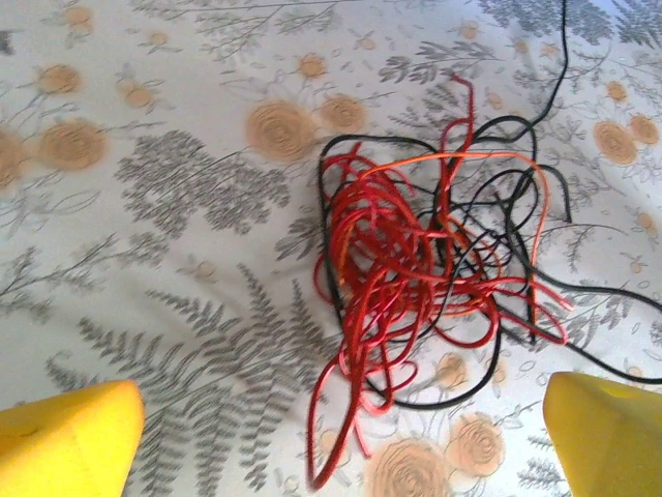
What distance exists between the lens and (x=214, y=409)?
0.579 ft

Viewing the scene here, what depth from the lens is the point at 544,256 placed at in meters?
0.254

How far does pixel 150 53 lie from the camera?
0.740ft

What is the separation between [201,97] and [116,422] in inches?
7.38

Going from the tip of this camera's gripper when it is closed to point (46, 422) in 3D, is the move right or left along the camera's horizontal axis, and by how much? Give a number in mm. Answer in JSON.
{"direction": "left", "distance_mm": 54}

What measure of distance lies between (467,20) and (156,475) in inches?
13.93

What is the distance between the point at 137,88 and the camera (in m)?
0.216

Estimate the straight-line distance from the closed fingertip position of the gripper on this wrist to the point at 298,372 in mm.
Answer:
102

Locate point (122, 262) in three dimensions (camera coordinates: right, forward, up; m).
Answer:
(-0.098, 0.186, -0.006)

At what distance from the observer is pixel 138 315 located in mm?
180

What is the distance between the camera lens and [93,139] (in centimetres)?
20.1

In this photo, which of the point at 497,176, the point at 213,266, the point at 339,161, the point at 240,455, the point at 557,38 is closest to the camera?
the point at 240,455

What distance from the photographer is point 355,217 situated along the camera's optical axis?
0.639 feet

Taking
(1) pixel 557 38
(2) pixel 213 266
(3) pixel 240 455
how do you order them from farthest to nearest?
1. (1) pixel 557 38
2. (2) pixel 213 266
3. (3) pixel 240 455

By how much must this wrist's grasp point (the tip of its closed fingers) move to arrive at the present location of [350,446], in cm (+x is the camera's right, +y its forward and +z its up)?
(0.5, 9.3, -5.7)

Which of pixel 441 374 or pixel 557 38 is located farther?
pixel 557 38

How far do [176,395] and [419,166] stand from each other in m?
0.184

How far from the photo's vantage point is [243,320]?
19.2cm

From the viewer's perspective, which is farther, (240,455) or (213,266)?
(213,266)

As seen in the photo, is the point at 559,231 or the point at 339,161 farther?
the point at 559,231

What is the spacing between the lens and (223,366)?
183mm

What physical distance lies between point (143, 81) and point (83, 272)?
110mm

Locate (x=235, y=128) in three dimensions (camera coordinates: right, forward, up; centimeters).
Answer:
(-5.5, 22.4, 6.7)

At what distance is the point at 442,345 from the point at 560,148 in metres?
0.181

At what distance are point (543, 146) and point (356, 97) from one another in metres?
0.141

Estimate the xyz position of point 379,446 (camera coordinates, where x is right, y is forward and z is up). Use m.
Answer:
(0.021, 0.190, -0.093)

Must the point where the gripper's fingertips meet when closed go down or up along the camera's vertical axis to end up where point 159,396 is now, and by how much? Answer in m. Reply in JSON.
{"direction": "down", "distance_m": 0.029}
